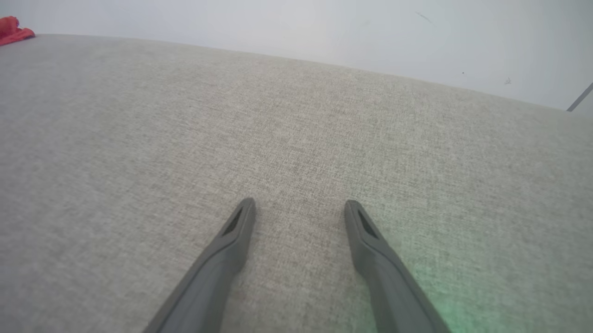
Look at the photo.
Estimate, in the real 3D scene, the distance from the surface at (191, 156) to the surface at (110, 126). 65 millimeters.
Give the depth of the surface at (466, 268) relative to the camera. 84 millimeters.
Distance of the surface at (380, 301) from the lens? 68 millimeters.
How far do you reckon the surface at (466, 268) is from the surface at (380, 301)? 42 millimeters.
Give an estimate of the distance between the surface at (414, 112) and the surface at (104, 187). 184 millimeters.
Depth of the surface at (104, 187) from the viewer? 108 millimeters.
